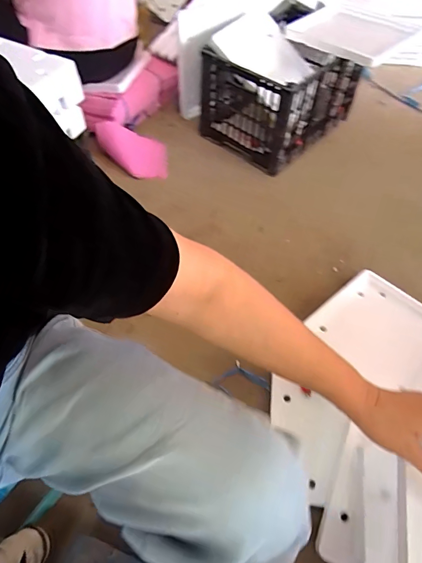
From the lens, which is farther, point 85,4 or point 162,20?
point 162,20

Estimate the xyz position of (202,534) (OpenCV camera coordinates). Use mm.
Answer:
(-7, 200, 301)

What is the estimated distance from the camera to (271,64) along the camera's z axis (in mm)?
1343

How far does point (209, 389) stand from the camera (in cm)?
37.5

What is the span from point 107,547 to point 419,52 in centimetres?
207.2

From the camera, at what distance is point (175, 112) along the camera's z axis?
1.41 meters

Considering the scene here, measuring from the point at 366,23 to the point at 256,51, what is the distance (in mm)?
356

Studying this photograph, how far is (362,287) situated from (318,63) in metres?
0.82

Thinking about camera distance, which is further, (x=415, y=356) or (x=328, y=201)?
(x=328, y=201)

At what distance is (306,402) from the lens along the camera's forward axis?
2.657 feet

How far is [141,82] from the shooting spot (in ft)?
4.47

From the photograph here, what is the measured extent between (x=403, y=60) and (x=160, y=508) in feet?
6.46

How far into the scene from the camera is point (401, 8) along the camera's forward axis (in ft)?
4.97

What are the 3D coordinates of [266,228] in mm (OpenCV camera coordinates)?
(165, -158, 1122)

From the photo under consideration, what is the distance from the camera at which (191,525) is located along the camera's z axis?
305 mm

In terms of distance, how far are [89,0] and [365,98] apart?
3.521ft

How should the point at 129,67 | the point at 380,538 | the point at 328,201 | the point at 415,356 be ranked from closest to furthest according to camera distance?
the point at 380,538, the point at 415,356, the point at 328,201, the point at 129,67

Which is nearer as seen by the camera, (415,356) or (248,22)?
(415,356)

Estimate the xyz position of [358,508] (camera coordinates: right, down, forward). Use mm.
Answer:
(260, 400, 670)

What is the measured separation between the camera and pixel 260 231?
111.1 cm

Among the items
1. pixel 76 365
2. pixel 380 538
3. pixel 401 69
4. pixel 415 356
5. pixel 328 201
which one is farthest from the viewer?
pixel 401 69

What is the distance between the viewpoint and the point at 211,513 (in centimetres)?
28.8

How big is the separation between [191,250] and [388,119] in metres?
1.51
